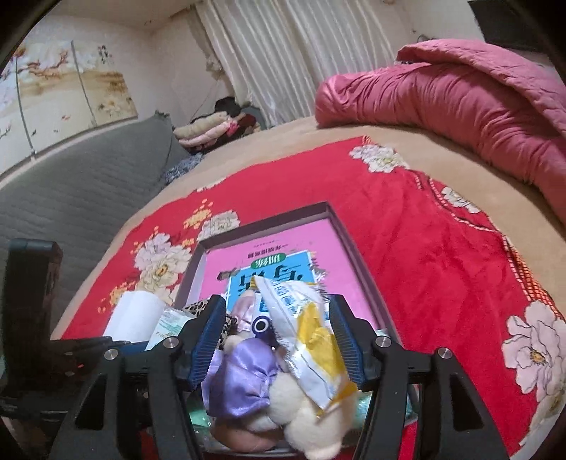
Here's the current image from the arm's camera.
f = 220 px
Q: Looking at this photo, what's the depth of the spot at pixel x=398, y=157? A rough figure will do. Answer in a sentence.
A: The spot at pixel x=398, y=157 is at a depth of 44cm.
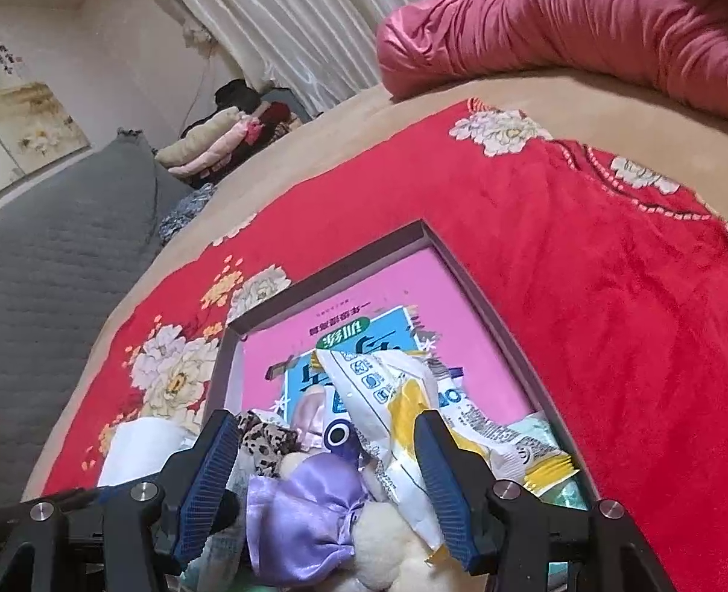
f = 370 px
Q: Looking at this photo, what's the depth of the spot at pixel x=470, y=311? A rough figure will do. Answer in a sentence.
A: The spot at pixel x=470, y=311 is at a depth of 26cm.
